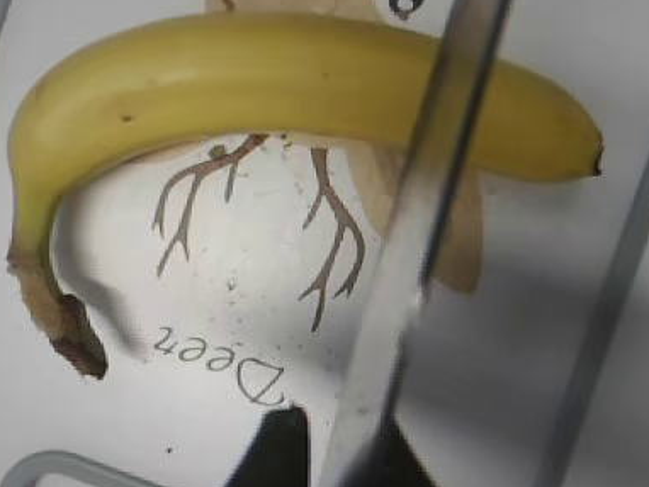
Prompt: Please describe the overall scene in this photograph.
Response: A yellow banana lies on a white surface that bears an upside-down drawing of a deer with brown antlers and a handwritten label. A long metallic blade, held by a dark gripper at the bottom edge, extends across the view in front of the banana. Grey lines or edges are visible near the lower left corner and along the right side.

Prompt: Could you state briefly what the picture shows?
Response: The picture shows a metal blade held over a yellow banana that rests on a white surface with an animal illustration.

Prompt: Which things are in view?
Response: A banana, a metal blade, a dark gripper and a deer drawing.

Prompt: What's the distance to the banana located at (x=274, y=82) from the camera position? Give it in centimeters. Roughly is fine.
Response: Approximately 24 cm.

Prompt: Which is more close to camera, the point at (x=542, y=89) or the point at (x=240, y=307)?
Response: The point at (x=542, y=89).

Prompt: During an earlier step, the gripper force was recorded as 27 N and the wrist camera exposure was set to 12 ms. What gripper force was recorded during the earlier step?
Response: 27 N

